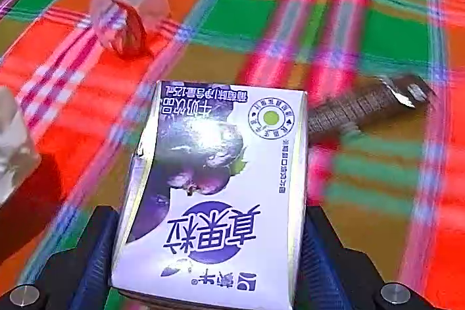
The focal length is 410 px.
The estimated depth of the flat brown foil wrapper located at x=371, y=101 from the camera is 7.9 inches.
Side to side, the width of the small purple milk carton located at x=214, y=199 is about 2.0 inches.
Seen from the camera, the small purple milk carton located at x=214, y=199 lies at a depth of 4.3 inches.
